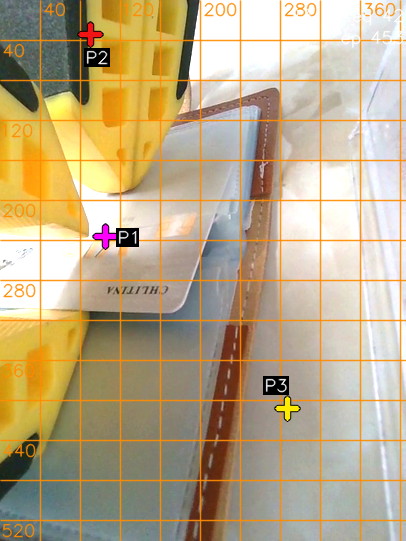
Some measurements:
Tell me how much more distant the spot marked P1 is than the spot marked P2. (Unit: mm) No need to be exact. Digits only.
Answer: 25
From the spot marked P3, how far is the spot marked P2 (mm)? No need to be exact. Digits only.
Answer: 90
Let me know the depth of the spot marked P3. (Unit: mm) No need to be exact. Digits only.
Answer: 64
